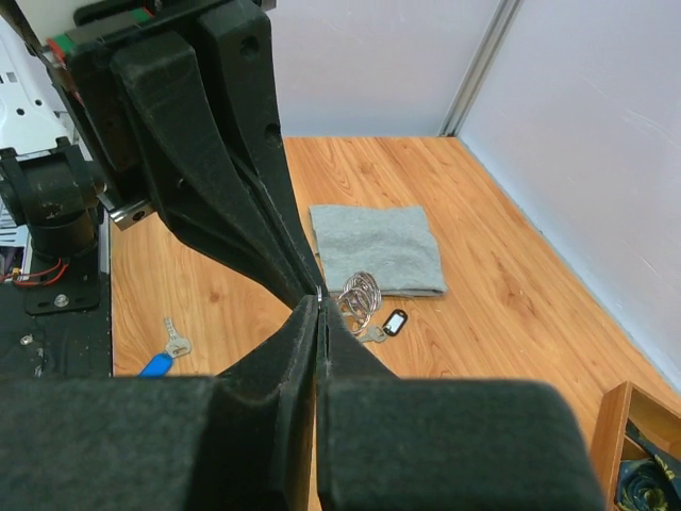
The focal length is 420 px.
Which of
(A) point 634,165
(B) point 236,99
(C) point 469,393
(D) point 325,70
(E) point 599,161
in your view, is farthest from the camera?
(D) point 325,70

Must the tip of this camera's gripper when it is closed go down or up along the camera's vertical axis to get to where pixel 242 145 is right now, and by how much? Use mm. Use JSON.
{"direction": "up", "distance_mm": 58}

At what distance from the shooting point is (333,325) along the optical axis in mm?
113

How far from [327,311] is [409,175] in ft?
2.31

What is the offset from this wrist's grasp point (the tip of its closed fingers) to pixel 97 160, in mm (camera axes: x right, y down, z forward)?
(-85, -55, 7)

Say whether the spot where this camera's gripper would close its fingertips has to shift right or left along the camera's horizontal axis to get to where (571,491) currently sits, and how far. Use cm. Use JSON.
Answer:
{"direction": "right", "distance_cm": 2.3}

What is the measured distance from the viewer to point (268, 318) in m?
0.51

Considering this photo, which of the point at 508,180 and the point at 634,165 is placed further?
the point at 508,180

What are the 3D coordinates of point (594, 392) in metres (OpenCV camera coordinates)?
(0.345, 0.187, 0.549)

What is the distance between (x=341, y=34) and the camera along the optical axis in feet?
2.42

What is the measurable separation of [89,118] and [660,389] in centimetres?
73.7

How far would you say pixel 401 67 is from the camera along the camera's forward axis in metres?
0.83

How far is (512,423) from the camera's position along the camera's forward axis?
0.103 ft

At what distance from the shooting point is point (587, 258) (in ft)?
2.33

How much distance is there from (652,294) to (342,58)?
0.65 meters

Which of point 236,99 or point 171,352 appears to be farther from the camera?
point 171,352

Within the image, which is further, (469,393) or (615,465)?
(615,465)

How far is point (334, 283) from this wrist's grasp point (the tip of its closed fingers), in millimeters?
408

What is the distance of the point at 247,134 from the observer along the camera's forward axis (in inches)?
5.82

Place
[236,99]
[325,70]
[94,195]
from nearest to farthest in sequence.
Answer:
[236,99] < [94,195] < [325,70]

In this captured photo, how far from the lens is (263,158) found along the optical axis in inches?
6.12

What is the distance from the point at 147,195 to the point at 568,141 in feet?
2.45

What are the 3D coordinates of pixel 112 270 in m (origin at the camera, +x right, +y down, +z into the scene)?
(-0.277, 0.022, 0.506)

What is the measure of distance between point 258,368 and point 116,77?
9.4 cm

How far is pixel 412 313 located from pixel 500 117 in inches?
20.44

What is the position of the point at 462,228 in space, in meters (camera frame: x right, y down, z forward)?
(0.218, -0.043, 0.723)

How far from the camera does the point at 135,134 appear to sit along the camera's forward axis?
138 millimetres
